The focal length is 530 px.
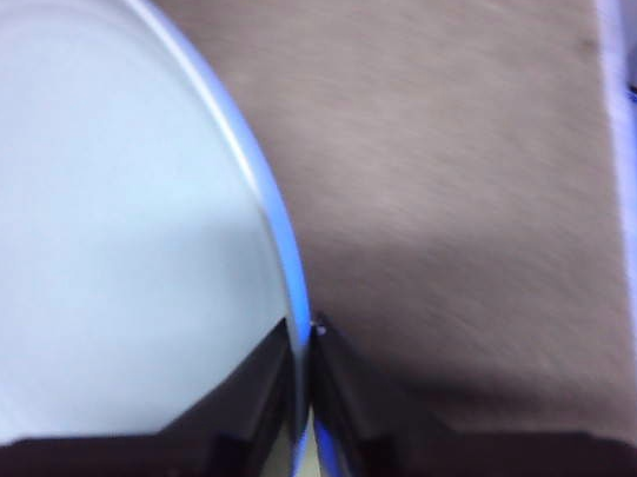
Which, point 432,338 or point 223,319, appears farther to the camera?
point 432,338

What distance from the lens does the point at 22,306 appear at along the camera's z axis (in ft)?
0.60

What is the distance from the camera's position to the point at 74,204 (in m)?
0.16

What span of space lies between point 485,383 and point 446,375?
0.056 ft

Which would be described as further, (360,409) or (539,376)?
(539,376)

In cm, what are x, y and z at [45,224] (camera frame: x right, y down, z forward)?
(-8.7, -0.5, 16.9)

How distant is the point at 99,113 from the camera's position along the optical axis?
14.5cm

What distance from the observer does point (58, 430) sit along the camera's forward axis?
189mm

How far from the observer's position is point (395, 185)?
0.28 meters

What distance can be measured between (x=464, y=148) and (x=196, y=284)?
0.531 feet

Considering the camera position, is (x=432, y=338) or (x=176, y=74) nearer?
(x=176, y=74)

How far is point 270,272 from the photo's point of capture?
13.8cm

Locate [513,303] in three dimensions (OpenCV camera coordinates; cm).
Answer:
(8.5, 2.8, 23.6)

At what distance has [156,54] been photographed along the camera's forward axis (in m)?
0.13

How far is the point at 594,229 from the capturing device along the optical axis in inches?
8.86

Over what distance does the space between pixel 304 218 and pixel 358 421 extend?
0.22 meters

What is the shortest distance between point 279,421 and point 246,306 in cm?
5.0

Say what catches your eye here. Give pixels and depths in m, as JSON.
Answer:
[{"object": "blue plate", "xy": [97, 236], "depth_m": 0.162}]
